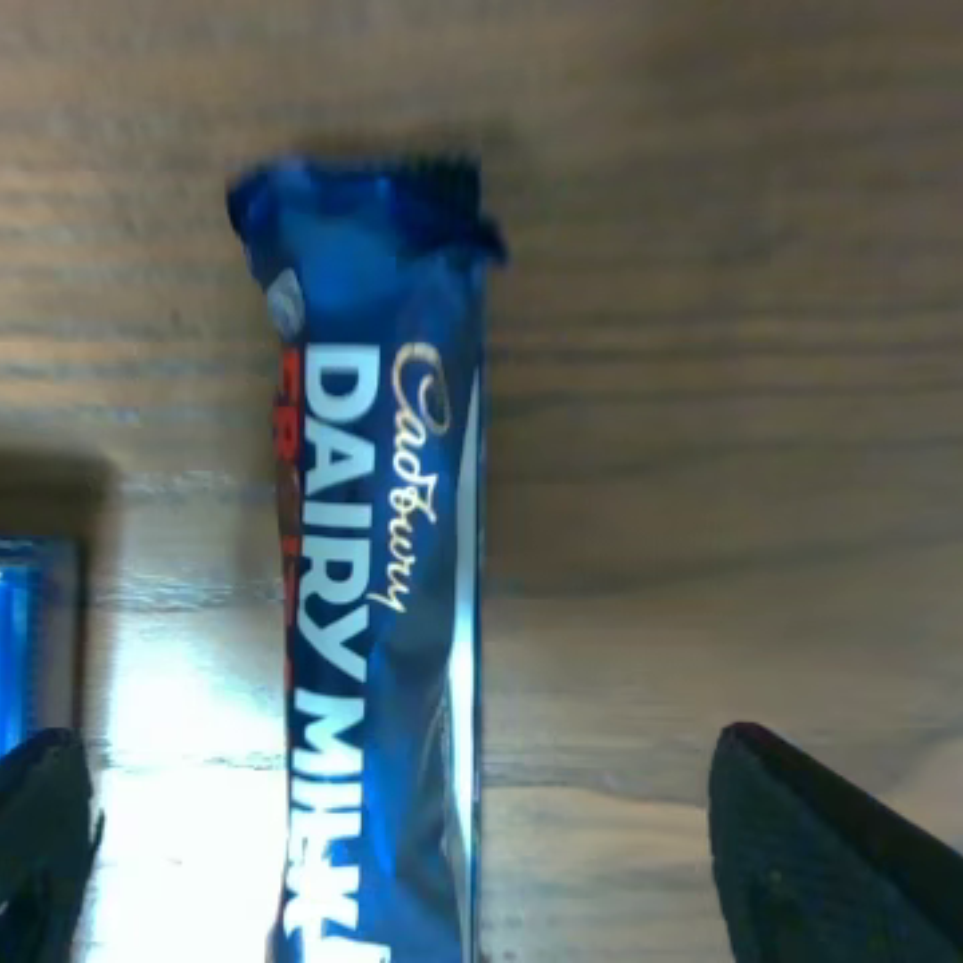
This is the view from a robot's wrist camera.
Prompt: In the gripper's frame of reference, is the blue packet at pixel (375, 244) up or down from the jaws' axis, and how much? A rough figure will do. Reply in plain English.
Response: In the gripper's frame, the vertical correction needed to align with the blue packet at pixel (375, 244) is 5cm up.

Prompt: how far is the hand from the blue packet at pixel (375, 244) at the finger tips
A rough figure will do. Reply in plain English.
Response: The blue packet at pixel (375, 244) sits 7cm from the gripper's fingertips.

